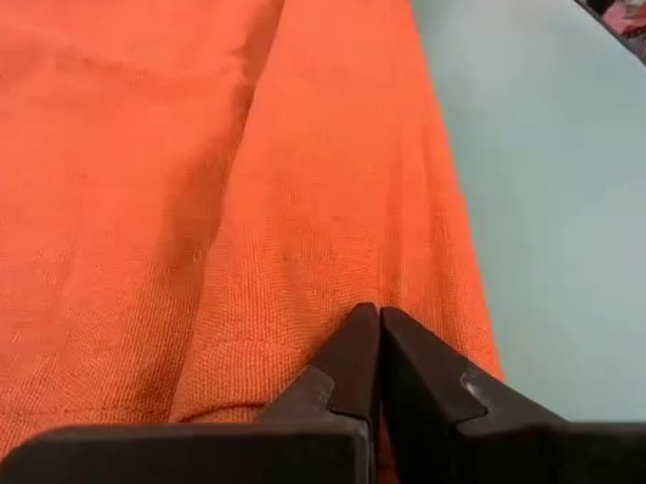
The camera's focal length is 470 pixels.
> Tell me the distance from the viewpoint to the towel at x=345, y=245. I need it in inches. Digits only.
4.9
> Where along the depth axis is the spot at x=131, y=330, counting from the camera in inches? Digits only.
4.7
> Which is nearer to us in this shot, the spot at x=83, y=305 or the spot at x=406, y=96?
spot at x=83, y=305
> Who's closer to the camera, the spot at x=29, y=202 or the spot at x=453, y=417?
spot at x=453, y=417
